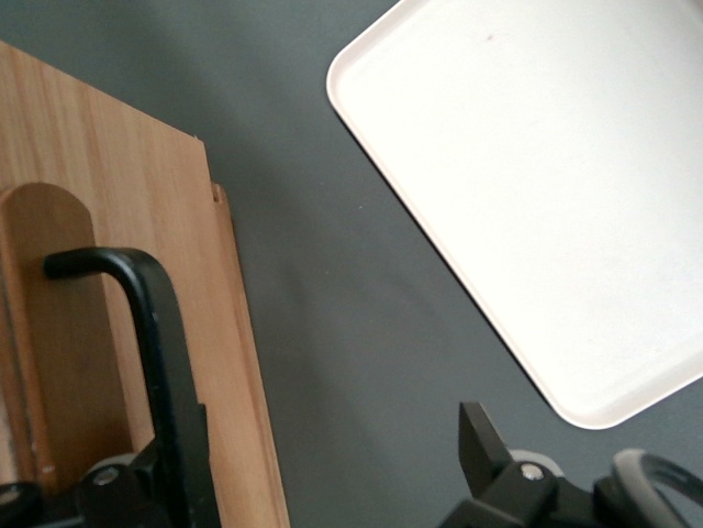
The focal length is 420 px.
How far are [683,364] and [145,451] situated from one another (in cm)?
38.3

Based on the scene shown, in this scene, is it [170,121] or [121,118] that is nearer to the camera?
[121,118]

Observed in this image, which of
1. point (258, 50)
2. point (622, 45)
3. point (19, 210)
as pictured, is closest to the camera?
point (19, 210)

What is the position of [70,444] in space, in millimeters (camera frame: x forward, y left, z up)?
(121, 83, -52)

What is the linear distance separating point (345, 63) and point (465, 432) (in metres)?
0.33

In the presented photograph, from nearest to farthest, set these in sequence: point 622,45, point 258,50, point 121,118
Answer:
point 121,118 → point 622,45 → point 258,50

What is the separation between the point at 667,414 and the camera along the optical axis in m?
0.34

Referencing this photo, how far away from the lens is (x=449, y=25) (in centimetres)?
35.3

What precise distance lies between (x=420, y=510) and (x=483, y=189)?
29.0 centimetres

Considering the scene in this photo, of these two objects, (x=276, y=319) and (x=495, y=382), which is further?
(x=276, y=319)

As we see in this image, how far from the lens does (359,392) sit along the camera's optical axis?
15.19 inches

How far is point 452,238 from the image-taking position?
36.0 centimetres

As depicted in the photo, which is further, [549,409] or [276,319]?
[276,319]

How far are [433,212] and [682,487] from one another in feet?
0.88

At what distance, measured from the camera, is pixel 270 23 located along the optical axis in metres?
0.39

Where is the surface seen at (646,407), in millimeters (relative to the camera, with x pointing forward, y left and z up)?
(337, -233, -115)

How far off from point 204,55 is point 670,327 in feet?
1.54

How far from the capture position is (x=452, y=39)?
0.35m

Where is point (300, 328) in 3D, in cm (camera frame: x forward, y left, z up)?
(39.5, 5.2, -5.9)

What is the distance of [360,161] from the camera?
0.38 metres

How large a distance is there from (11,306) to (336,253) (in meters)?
0.28

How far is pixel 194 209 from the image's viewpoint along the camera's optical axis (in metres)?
0.26

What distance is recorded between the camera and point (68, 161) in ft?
0.52
